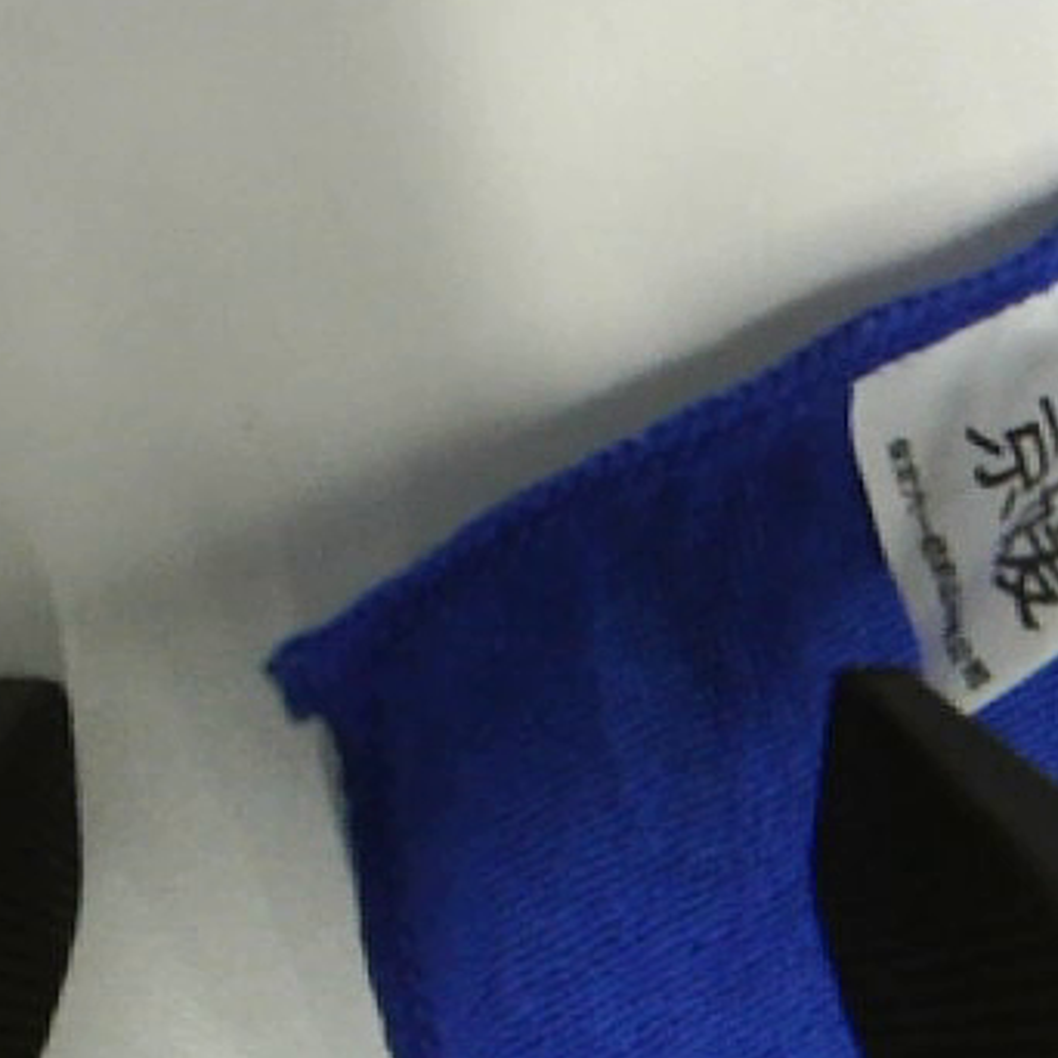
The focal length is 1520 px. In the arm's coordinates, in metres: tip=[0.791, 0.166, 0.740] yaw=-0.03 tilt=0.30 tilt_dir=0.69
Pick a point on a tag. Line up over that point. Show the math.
Tag: pixel (1031, 499)
Where the gripper would land: (408, 734)
Gap right in the image ≈ 0.054 m
Gap up in the image ≈ 0.020 m
Image right, in the arm's axes = (cos(yaw), sin(yaw)) = (cos(-0.03), sin(-0.03)) = (1.000, -0.030)
Image up, in the arm's axes = (-sin(yaw), cos(yaw)) = (0.030, 1.000)
Move = gap right · image right + gap up · image up = 0.054 · (1.000, -0.030) + 0.020 · (0.030, 1.000) = (0.055, 0.018) m
Goal = tip + move = (0.791, 0.166) + (0.055, 0.018) = (0.846, 0.184) m
Length of the move = √(0.055² + 0.018²) = 0.058 m
Lined up already (within 0.02 m)? 0.058 ≥ 0.02, so no
